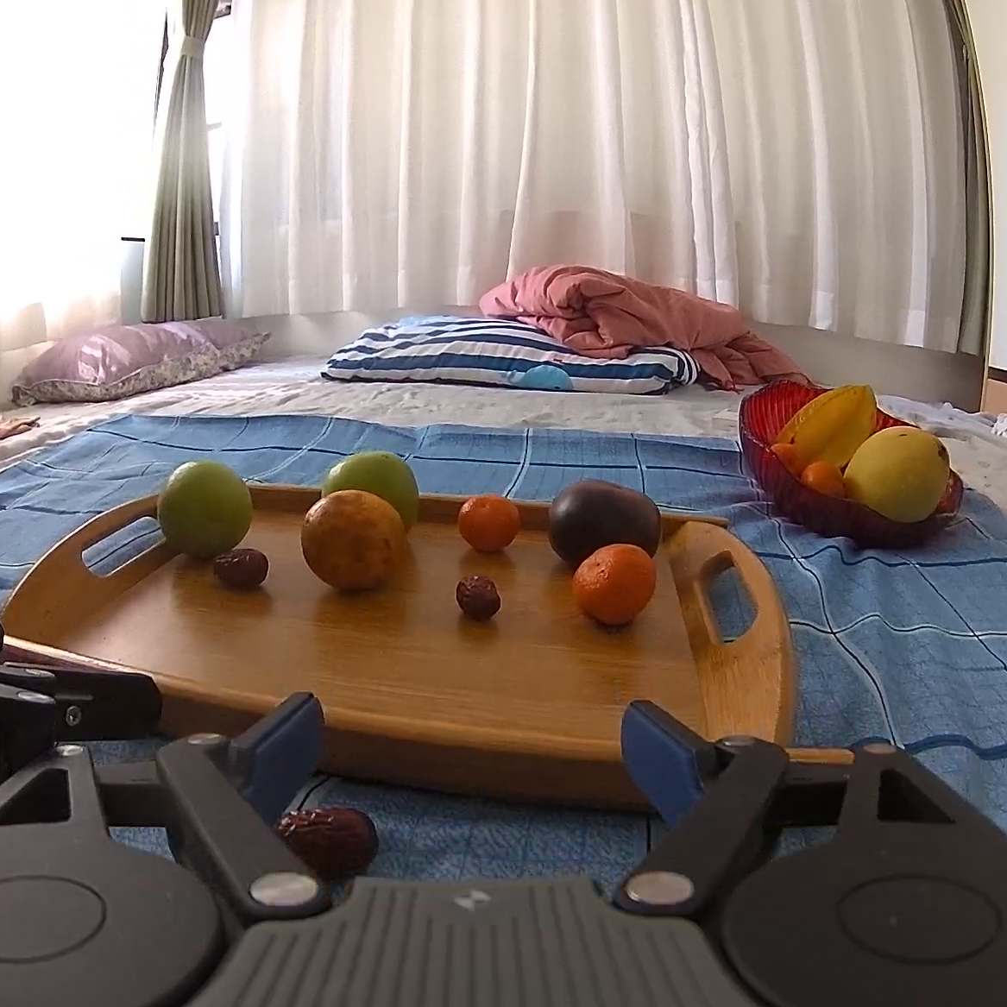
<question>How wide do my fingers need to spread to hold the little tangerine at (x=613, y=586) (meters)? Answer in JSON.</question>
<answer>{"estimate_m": 0.040}</answer>
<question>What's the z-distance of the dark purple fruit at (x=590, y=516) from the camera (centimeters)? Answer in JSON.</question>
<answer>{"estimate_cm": 35.1}</answer>
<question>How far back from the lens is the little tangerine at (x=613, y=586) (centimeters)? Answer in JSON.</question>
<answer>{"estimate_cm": 28.9}</answer>
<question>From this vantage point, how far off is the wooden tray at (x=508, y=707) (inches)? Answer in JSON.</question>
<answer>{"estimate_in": 9.7}</answer>
